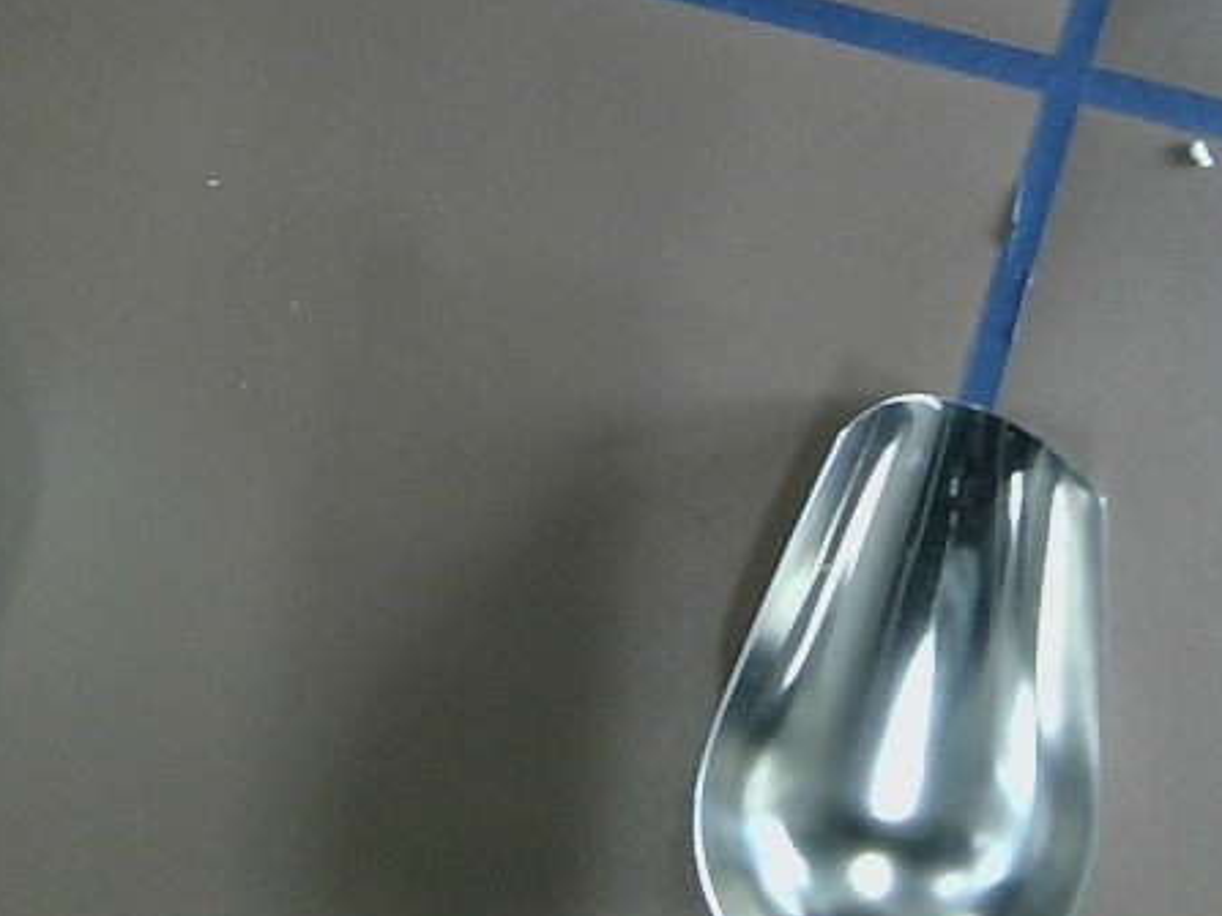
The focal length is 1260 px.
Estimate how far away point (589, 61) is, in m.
0.340
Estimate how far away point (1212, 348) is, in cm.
33.4
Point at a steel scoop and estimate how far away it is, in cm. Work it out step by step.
Location: (898, 777)
Edge pixels: (733, 674), (1099, 681)
Size in pixels = √((1099 - 733)² + (681 - 674)²) = 366 px
True size ≈ 9.4 cm
Depth = focal length × true size / size in pixels = 1260 × 9.4 / 366 = 32.4 cm
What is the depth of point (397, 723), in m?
0.345
